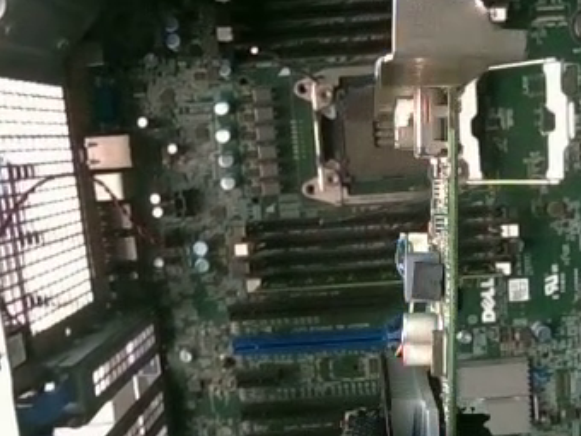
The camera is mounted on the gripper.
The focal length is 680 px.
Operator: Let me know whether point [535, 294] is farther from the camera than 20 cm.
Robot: Yes
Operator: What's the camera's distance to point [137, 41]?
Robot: About 39.0 cm
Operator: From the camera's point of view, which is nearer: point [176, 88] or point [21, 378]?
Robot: Point [21, 378]
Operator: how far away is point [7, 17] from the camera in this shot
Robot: About 27.0 cm
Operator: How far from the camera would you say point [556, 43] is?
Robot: About 35.9 cm
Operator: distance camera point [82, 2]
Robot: About 32.4 cm
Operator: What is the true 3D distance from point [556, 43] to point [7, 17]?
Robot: About 26.8 cm
